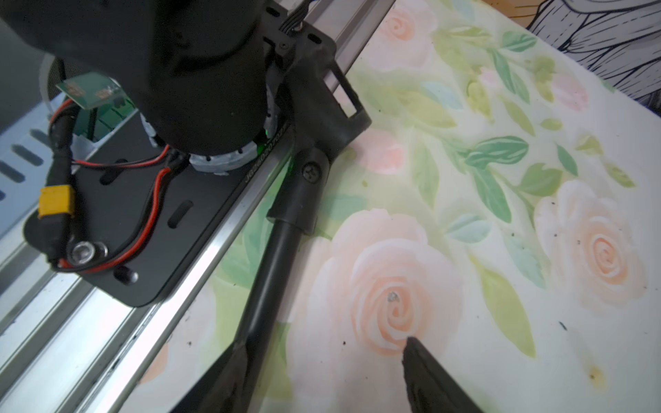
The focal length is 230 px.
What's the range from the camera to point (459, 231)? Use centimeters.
15.9 centimeters
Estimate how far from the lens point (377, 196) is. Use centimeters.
15.6 centimeters
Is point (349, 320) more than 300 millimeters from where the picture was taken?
No
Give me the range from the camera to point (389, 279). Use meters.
0.141 meters
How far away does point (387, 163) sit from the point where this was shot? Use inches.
6.5 inches
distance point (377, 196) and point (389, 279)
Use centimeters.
5.1 centimeters
